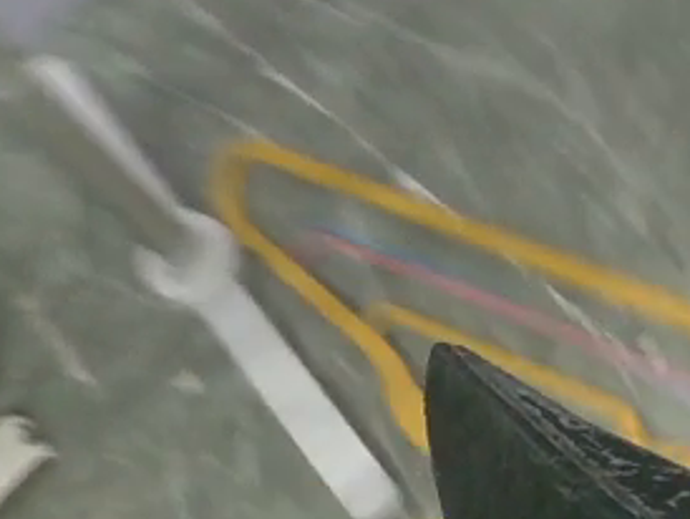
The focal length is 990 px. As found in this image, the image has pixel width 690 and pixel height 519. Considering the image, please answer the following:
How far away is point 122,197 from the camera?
492mm

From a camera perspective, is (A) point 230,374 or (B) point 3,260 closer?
(A) point 230,374

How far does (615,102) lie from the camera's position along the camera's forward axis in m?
0.603

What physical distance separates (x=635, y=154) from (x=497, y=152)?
77mm

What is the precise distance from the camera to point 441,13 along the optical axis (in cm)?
64.3

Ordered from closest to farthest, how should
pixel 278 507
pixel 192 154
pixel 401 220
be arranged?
pixel 278 507 → pixel 401 220 → pixel 192 154

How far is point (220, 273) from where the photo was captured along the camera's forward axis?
0.586m

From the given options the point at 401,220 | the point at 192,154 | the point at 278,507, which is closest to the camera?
the point at 278,507

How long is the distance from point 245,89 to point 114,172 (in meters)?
0.193

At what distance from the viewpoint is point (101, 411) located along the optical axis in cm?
59.6

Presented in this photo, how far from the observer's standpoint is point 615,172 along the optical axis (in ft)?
1.933

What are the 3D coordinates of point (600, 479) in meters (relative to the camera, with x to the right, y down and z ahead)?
(0.025, 0.021, 0.100)

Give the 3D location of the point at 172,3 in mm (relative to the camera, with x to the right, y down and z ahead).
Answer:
(-121, -180, 683)

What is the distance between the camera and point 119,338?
0.609m

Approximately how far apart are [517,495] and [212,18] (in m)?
0.599

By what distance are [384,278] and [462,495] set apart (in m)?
0.456

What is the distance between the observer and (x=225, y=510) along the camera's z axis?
56.4 centimetres

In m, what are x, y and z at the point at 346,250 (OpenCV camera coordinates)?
(0.000, -0.005, 0.602)

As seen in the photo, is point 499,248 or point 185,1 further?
point 185,1

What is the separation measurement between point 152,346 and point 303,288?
0.331 feet

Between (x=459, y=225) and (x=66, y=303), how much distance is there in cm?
25.2

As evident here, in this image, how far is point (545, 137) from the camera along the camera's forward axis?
0.603 m
